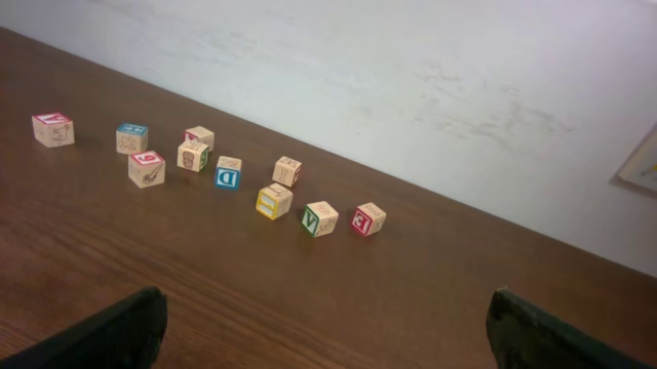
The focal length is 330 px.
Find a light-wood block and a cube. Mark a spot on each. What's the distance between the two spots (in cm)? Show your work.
Light-wood block: pixel (368, 219), depth ≈ 42.4 cm
Cube: pixel (147, 163), depth ≈ 38.0 cm
Gap in the image plane ≈ 26.8 cm
Depth gap = 42.4 - 38.0 = 4.4 cm
Straight-line distance = √(gap in the image plane² + depth gap²) = √(26.8² + 4.4²) = 27.2 cm
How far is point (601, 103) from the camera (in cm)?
50.7
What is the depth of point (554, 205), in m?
0.586
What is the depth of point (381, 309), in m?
0.336
